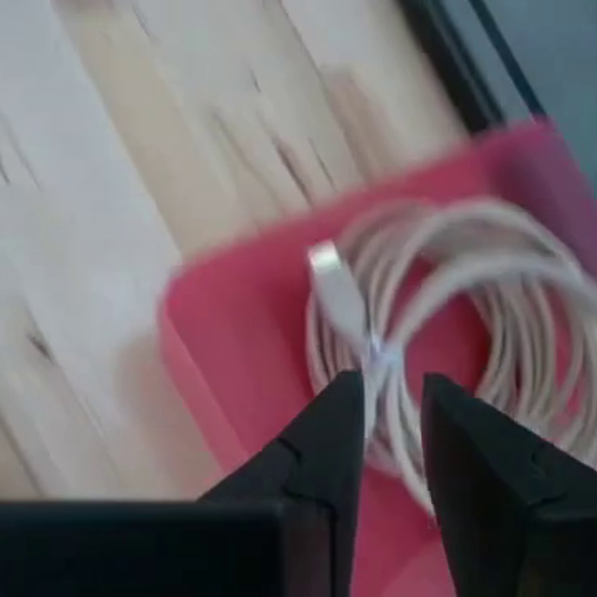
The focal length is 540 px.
Operator: Say whether the red bin at (241, 332) is left of the gripper.
Robot: Yes.
Operator: How far ahead of the fingertips, in the direction they point, is the red bin at (241, 332) in centimetres? Leave out the unit.
Robot: 14.4
